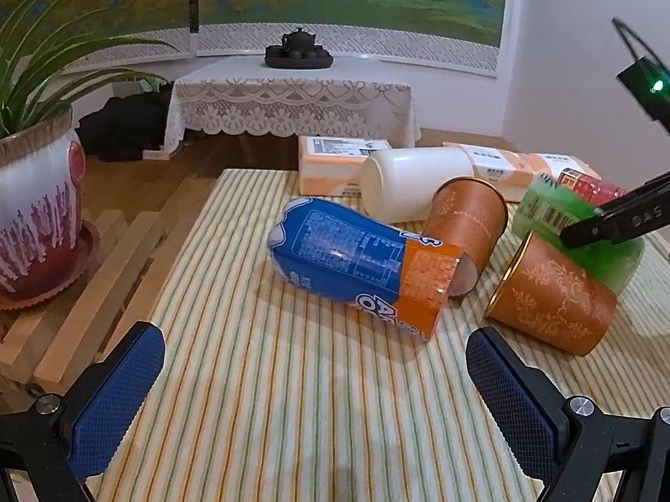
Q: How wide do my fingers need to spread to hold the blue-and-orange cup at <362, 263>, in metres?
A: Maybe 0.056 metres.
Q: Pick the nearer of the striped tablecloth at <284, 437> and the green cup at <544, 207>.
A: It looks like the striped tablecloth is nearer.
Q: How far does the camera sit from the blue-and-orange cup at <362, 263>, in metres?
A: 0.219 metres, roughly.
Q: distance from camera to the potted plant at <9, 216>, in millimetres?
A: I'd estimate 196 millimetres.
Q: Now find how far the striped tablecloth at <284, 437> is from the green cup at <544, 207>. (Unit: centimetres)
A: About 25.7 centimetres.
